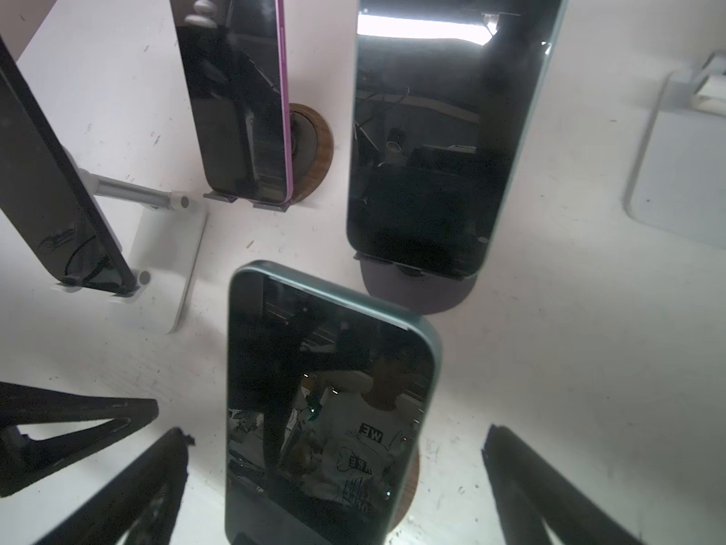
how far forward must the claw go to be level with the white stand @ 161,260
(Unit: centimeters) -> That'd be 17.8 centimeters.
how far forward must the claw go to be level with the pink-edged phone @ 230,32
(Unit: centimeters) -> That'd be 15.1 centimeters.
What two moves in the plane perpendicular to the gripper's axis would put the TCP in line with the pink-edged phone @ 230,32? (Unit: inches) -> It's 2.5 inches left and 4.8 inches up.
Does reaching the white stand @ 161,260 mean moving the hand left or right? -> My answer: left.
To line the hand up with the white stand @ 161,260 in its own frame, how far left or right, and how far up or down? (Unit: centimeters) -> Move the gripper 15.7 centimeters left and 2.4 centimeters down.
